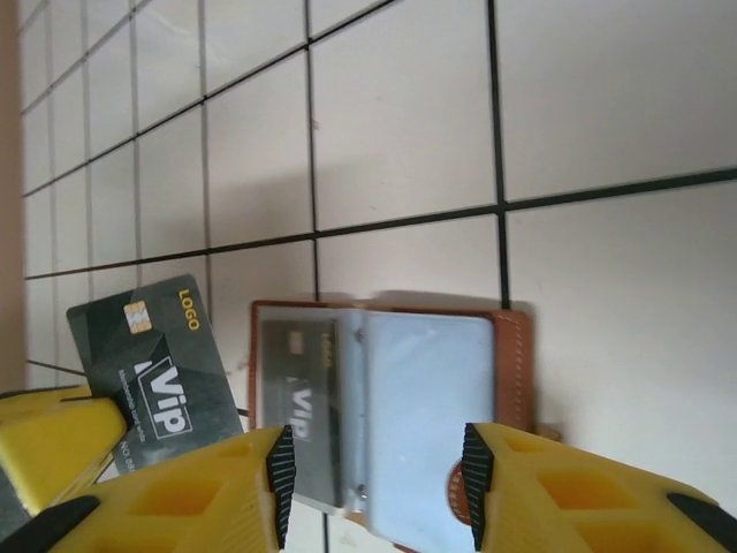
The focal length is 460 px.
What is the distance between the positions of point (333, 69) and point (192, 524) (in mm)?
214

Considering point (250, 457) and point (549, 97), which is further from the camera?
point (549, 97)

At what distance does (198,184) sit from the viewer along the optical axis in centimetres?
30.2

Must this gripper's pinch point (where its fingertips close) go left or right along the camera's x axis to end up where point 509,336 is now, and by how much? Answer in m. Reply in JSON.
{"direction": "right", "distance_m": 0.049}

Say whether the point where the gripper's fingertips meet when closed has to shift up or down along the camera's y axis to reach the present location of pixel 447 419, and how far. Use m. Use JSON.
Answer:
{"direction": "down", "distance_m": 0.019}

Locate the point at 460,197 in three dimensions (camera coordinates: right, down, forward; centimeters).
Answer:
(3.7, -3.3, 18.1)

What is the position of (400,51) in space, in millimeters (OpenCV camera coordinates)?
(14, -101, 198)

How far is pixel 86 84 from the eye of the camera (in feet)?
1.393

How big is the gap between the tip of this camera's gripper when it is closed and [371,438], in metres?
0.110

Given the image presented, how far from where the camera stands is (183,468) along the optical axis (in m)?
0.072

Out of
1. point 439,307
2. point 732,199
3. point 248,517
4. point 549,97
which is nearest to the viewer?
point 248,517

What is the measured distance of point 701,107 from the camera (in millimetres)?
131

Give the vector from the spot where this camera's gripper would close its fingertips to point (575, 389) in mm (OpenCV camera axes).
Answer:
(69, 3, 61)

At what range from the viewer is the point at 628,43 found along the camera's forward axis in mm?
143

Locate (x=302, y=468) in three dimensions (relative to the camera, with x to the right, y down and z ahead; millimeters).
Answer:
(-32, 91, 220)

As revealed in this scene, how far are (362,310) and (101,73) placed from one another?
0.363 meters

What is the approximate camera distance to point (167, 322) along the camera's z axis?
169mm

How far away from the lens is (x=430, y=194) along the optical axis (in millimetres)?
190

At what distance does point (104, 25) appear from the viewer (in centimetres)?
39.7

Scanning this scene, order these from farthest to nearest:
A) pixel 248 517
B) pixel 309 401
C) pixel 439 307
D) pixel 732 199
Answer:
pixel 309 401, pixel 439 307, pixel 732 199, pixel 248 517

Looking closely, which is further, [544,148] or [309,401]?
[309,401]

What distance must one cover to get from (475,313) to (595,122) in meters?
0.077

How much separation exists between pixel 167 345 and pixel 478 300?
0.391 feet

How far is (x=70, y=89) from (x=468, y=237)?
465 mm

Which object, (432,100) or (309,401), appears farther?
(309,401)

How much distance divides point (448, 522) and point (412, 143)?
15.7 cm

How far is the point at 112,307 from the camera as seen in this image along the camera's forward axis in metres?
0.170
